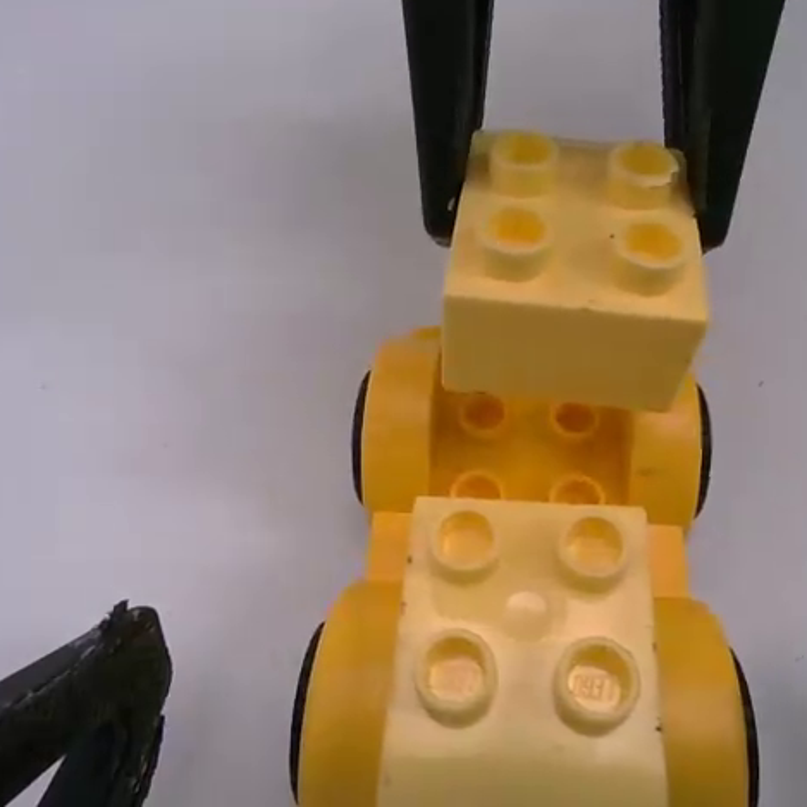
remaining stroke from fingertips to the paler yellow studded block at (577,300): 8 mm
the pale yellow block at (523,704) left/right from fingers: Right: 4 mm
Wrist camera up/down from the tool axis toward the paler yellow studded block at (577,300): Up
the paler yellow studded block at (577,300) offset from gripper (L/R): Right: 10 mm
